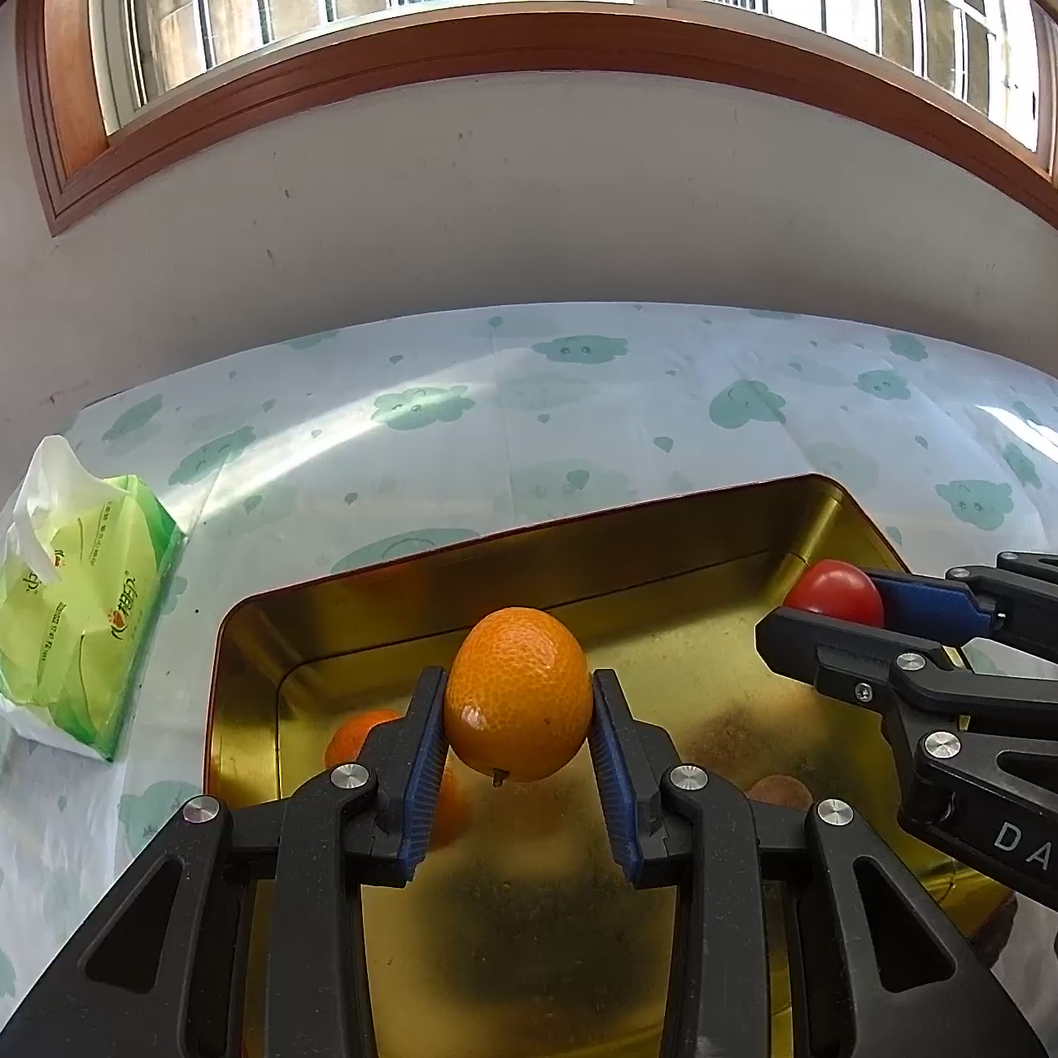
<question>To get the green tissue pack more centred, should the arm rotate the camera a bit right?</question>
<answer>no</answer>
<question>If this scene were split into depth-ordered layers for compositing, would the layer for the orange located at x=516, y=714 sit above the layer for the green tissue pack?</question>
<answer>yes</answer>
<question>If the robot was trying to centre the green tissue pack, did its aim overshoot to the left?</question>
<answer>no</answer>
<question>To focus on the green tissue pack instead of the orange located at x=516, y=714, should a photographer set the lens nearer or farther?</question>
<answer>farther</answer>
